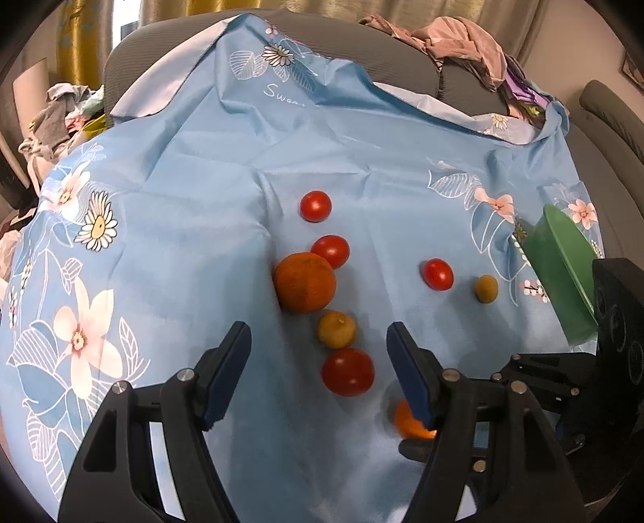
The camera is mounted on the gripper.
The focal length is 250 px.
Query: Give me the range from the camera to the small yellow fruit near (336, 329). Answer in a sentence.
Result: The small yellow fruit near (336, 329) sits 5.7 inches from the camera.
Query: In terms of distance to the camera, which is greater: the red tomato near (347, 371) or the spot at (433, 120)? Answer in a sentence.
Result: In terms of distance to the camera, between the red tomato near (347, 371) and the spot at (433, 120) the larger belongs to the spot at (433, 120).
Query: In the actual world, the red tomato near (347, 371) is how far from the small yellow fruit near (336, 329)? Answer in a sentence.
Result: The distance from the red tomato near (347, 371) to the small yellow fruit near (336, 329) is 1.1 inches.
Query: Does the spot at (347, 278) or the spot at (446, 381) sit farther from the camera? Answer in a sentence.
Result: Of the two, the spot at (347, 278) and the spot at (446, 381), the farther is the spot at (347, 278).
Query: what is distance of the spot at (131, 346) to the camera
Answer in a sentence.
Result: The z-distance from the camera to the spot at (131, 346) is 4.8 inches.
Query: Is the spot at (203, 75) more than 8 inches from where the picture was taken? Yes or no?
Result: Yes.
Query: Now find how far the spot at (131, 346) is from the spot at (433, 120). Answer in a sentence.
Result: The Euclidean distance from the spot at (433, 120) to the spot at (131, 346) measures 25.4 inches.
